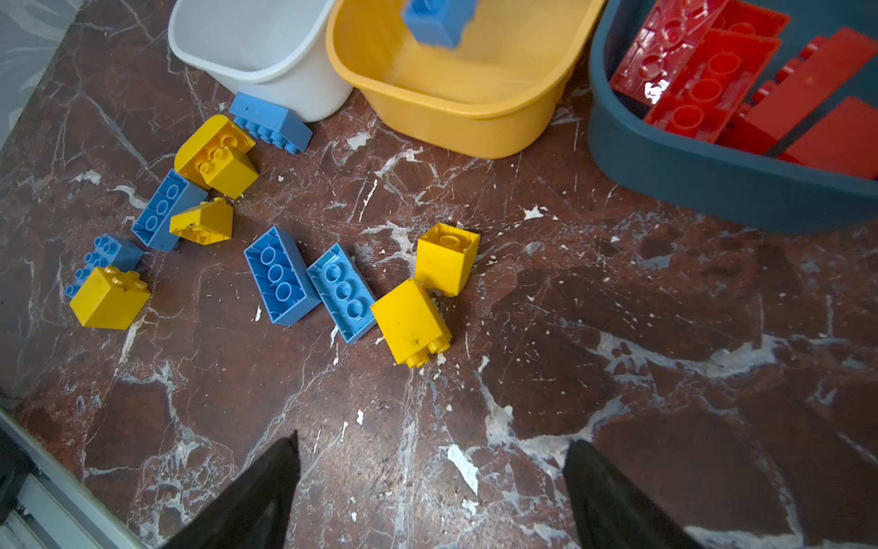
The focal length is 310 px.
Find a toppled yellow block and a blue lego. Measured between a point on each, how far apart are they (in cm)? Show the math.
Toppled yellow block: at (202, 223), depth ≈ 25.2 cm
Blue lego: at (291, 298), depth ≈ 22.3 cm
Difference across the image ≈ 10.1 cm
Depth difference = 25.2 - 22.3 = 2.9 cm
Distance = sqrt(difference across the image^2 + depth difference^2) = sqrt(10.1^2 + 2.9^2) = 10.5 cm
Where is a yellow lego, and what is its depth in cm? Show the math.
Pixel: (413, 326)
Edges: (385, 340), (437, 310)
Size in the image = sqrt((437 - 385)^2 + (340 - 310)^2) = 60 px
True size ≈ 3.5 cm
Depth = focal length * true size / size in the image = 310 * 3.5 / 60 = 18.1 cm
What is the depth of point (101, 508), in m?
0.252
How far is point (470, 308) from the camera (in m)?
0.208
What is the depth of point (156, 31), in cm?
38.6
